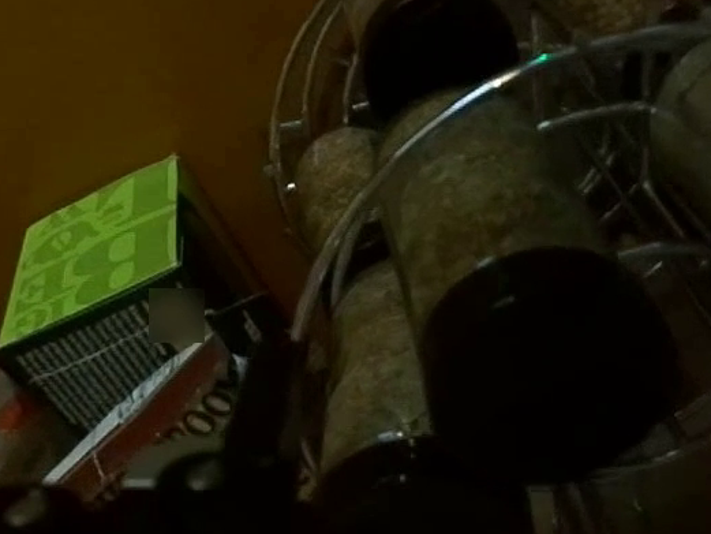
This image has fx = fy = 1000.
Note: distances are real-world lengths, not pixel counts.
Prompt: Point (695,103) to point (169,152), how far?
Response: 23.4 cm

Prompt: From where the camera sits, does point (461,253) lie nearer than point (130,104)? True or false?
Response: true

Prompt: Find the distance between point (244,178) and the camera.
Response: 41.3 cm

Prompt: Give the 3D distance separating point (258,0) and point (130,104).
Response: 6.5 cm

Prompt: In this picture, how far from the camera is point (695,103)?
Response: 22.6 cm

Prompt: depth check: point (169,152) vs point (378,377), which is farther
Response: point (169,152)

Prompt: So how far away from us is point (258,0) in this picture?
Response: 37.2 cm

